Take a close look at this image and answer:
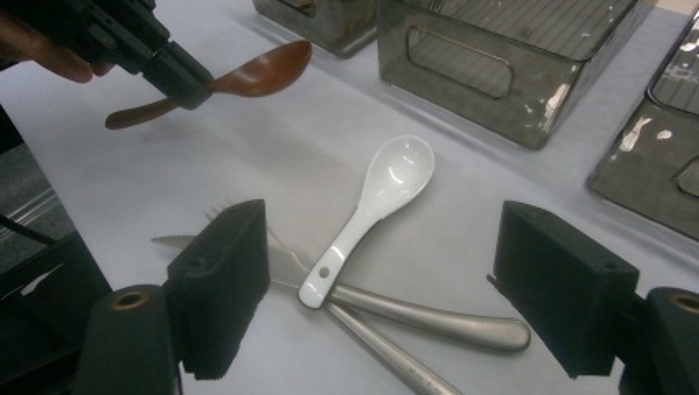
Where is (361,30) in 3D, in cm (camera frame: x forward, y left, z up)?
(33.8, -1.2, 15.8)

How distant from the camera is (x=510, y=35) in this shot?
33.3cm

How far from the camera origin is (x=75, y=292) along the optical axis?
289mm

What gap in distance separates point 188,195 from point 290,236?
9.2 cm

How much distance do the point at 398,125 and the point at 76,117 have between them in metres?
0.302

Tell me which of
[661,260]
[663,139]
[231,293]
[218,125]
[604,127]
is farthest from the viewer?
[218,125]

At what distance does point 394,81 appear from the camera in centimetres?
30.8

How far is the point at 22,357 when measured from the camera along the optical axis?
0.237m

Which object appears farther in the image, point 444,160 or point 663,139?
point 444,160

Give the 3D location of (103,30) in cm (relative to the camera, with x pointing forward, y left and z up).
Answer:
(20.8, 14.4, 9.8)

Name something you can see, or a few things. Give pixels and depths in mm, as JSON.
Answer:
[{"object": "knife", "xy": [396, 306], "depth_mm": 198}]

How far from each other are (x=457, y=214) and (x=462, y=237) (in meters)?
0.017

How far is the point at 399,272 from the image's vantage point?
219 millimetres

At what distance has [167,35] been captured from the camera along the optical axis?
0.245 meters

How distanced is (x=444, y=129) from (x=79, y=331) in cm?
30.8

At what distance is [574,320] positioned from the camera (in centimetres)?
7.5

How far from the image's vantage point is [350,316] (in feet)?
0.659

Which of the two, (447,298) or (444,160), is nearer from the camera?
(447,298)
